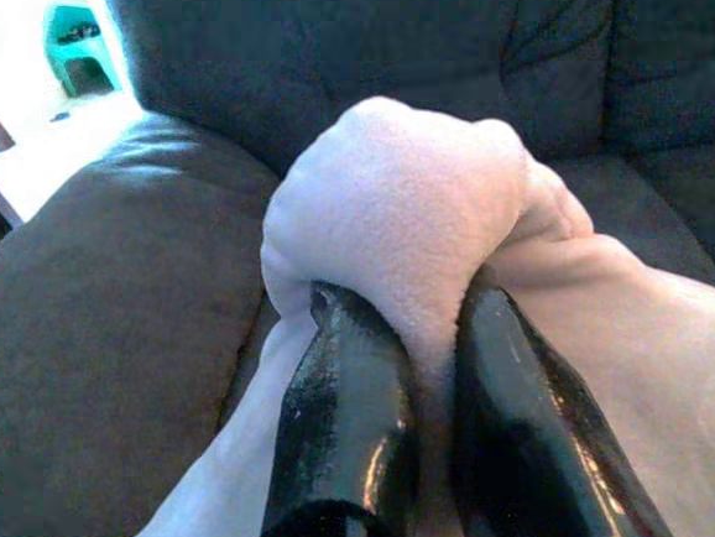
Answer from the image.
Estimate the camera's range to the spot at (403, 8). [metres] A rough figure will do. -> 0.60
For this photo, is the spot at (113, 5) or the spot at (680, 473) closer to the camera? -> spot at (680, 473)
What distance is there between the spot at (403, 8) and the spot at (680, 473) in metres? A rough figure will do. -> 0.62
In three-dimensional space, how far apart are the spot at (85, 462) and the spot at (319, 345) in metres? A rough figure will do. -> 0.35
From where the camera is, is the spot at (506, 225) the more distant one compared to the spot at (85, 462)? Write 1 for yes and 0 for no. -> 0
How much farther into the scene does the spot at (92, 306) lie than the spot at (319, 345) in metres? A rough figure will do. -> 0.36
